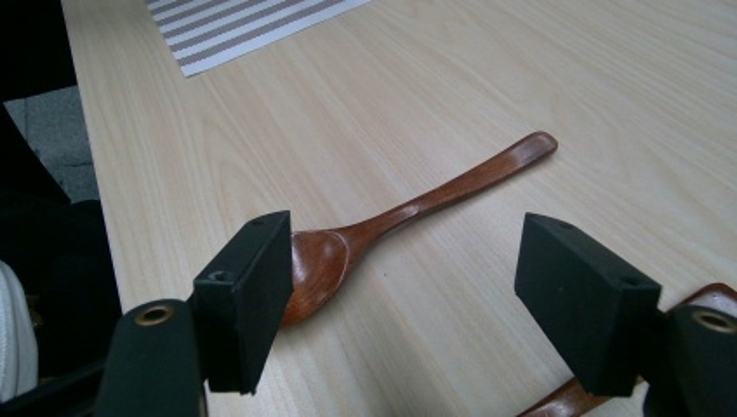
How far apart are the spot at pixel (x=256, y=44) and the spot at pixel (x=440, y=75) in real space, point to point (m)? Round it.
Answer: About 0.14m.
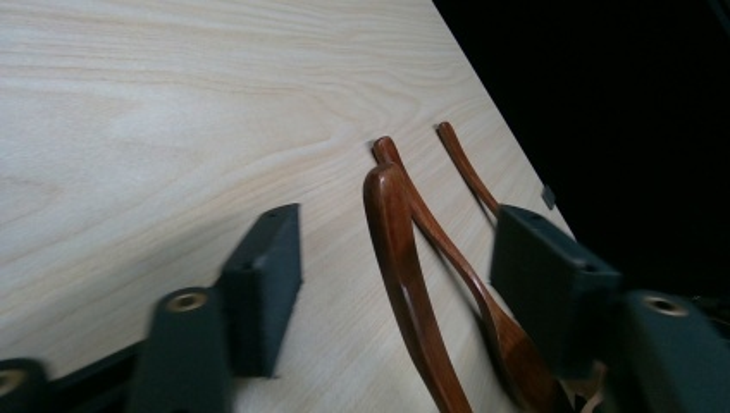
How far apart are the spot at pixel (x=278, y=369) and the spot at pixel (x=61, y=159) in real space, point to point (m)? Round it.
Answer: About 0.08m.
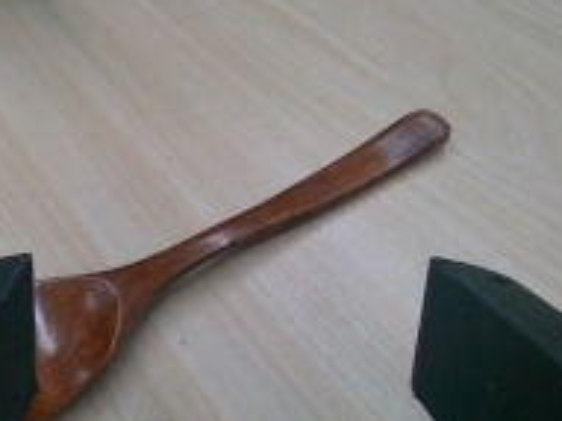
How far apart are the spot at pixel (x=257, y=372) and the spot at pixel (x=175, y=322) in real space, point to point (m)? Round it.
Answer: About 0.03m.
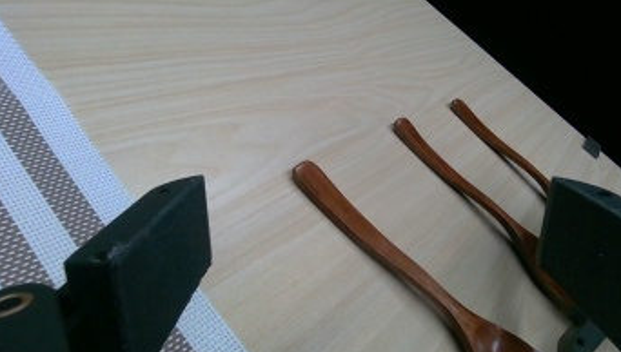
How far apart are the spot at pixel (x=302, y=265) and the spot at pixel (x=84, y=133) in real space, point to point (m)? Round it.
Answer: About 0.11m.
